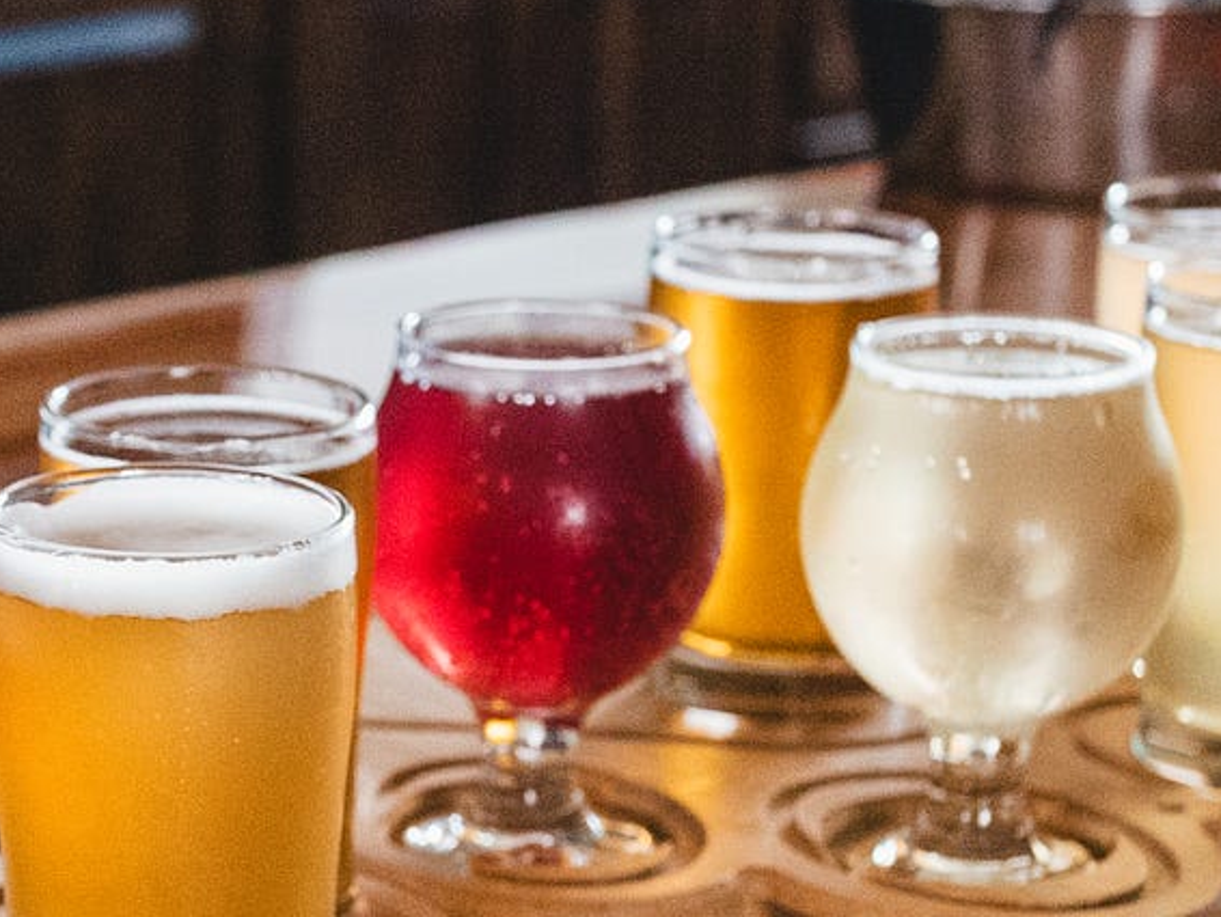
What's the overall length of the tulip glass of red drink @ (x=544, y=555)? The maximum extent of the tulip glass of red drink @ (x=544, y=555) is roughly 4.4 in.
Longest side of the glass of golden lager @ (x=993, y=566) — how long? From one end to the other, the glass of golden lager @ (x=993, y=566) is roughly 4.4 in.
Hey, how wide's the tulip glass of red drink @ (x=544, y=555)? Width-wise, the tulip glass of red drink @ (x=544, y=555) comes in at 2.6 in.
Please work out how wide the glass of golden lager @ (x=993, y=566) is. The glass of golden lager @ (x=993, y=566) is roughly 2.8 in across.
